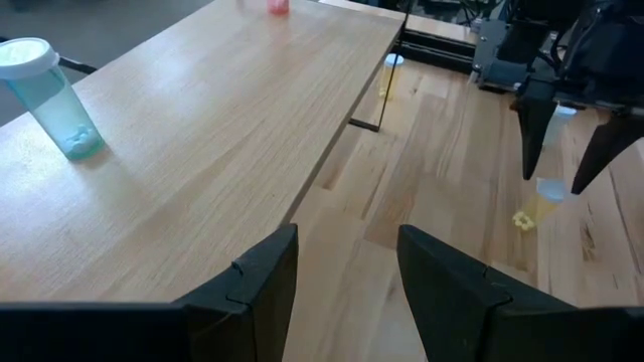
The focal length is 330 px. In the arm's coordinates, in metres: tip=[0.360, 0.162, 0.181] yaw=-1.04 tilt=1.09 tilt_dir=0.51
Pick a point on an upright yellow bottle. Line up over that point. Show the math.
Upright yellow bottle: at (544, 205)
Going straight down, the gripper lands at: (343, 302)
Offset right in the picture: about 0.210 m
Offset up in the picture: about 0.136 m
Picture right, in the arm's axes = (cos(yaw), sin(yaw)) = (cos(-1.04), sin(-1.04)) = (0.506, -0.862)
Picture up, in the arm's axes = (-sin(yaw), cos(yaw)) = (0.862, 0.506)
Move = offset right * picture right + offset up * picture up = 0.210 * (0.506, -0.862) + 0.136 * (0.862, 0.506) = (0.223, -0.112) m
New position = tip + move = (0.360, 0.162) + (0.223, -0.112) = (0.583, 0.050) m
Length of the move = sqrt(0.223^2 + (-0.112)^2) = 0.250 m
Lined up already (within 0.02 m)? 0.250 >= 0.02, so no
